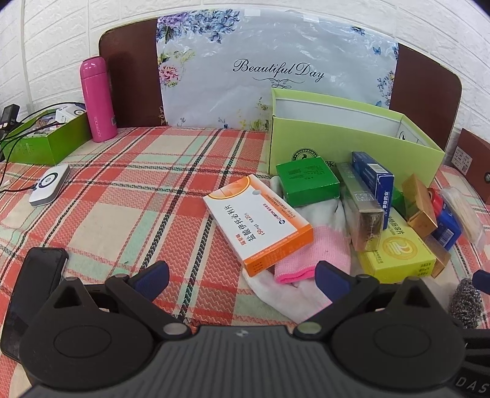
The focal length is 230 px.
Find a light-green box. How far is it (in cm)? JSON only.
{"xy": [50, 149], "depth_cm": 32.2}
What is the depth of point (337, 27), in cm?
29.4
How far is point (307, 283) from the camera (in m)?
0.188
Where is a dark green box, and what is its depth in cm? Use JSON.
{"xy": [308, 181], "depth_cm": 23.7}
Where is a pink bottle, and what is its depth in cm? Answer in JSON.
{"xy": [94, 78], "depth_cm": 34.4}
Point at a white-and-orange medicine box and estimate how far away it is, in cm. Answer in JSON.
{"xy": [262, 228], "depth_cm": 19.7}
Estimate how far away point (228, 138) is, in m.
0.402
